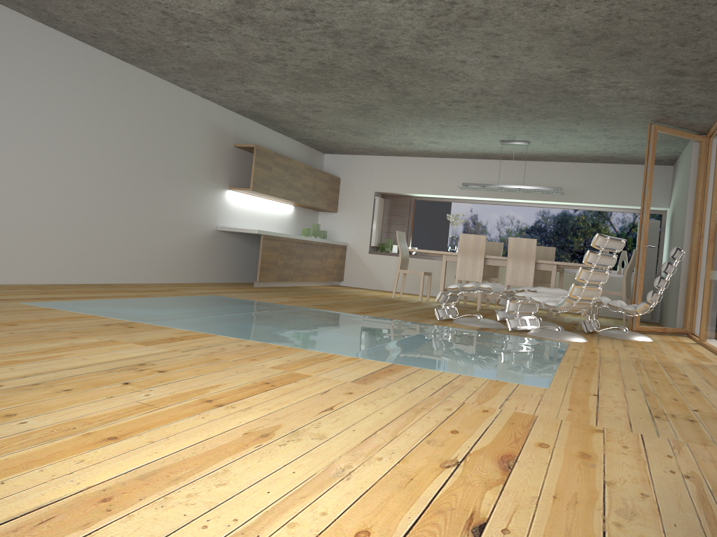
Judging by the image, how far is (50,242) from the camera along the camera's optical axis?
6100mm

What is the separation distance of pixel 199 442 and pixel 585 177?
9459mm

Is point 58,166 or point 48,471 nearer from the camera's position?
point 48,471

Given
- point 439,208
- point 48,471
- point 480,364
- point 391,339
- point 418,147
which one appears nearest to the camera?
point 48,471

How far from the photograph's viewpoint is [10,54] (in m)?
5.52

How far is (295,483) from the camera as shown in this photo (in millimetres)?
1521

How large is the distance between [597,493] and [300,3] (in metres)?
4.13

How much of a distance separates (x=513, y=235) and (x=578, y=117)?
381 centimetres

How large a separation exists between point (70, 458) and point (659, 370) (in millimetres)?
3812

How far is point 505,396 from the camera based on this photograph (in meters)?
2.82

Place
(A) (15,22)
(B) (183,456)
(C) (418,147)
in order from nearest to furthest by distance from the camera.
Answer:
(B) (183,456)
(A) (15,22)
(C) (418,147)

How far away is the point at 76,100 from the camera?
6.24 metres

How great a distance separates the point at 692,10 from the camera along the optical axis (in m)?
4.20

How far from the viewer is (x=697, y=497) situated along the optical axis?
171 centimetres

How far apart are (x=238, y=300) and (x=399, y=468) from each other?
4869mm

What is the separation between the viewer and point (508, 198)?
34.5 feet

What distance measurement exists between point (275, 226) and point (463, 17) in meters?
6.12

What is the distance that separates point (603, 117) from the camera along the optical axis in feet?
23.6

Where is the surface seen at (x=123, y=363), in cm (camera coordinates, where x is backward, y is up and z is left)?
(-272, -50, 103)

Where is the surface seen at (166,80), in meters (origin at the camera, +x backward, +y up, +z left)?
(-7.42, 2.03, 2.29)

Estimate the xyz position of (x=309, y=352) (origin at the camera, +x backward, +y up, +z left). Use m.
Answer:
(-3.54, -0.58, 0.28)

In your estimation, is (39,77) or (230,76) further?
(230,76)
